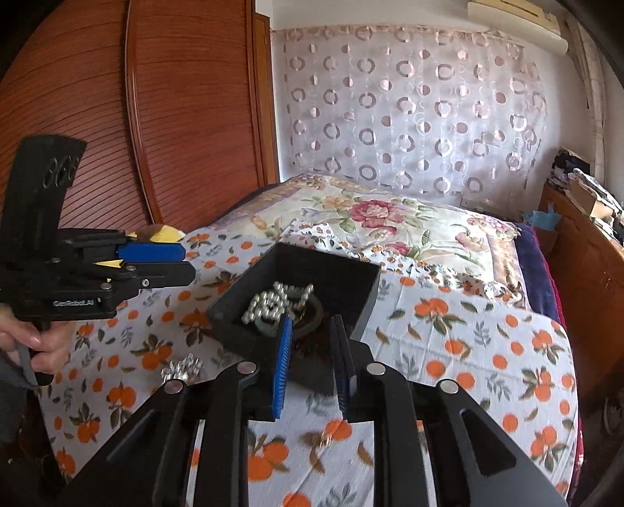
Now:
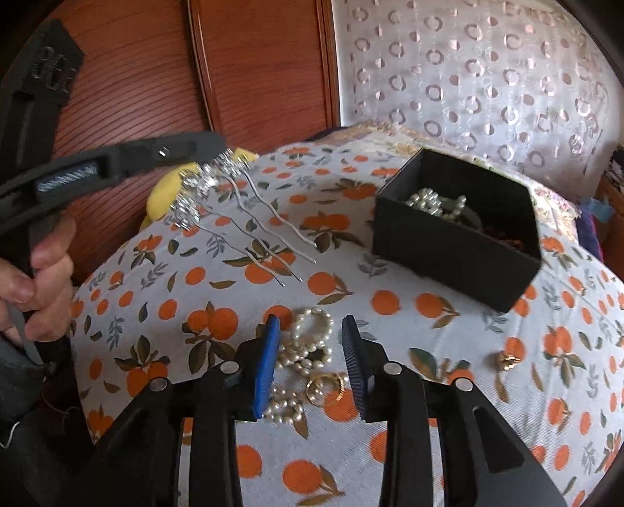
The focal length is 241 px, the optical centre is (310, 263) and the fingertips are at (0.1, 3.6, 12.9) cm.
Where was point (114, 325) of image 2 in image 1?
[67, 393]
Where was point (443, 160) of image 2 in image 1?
[293, 252]
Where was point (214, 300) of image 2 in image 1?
[123, 380]
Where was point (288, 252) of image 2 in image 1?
[168, 346]
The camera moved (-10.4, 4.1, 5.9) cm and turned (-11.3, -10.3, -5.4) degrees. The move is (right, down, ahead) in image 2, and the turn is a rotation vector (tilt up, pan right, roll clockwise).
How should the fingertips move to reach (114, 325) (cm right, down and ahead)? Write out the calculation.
In image 1: (67, 393)
Lens distortion: too large to triangulate
Depth ≈ 16.6 cm
Right of the camera ≈ -18.6 cm
Down from the camera ≈ 5.9 cm
From the fingertips = (right, down, depth) − fingertips = (-18.6, 5.9, 16.6) − (0.1, 3.6, 12.9) = (-18.7, 2.3, 3.7) cm
Between the fingers? no
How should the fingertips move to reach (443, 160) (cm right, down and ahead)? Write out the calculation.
In image 1: (293, 252)
Lens distortion: too large to triangulate
Depth ≈ 20.6 cm
Right of the camera ≈ 13.8 cm
Down from the camera ≈ -10.7 cm
From the fingertips = (right, down, depth) − fingertips = (13.8, -10.7, 20.6) − (0.1, 3.6, 12.9) = (13.7, -14.3, 7.7) cm
Between the fingers? no
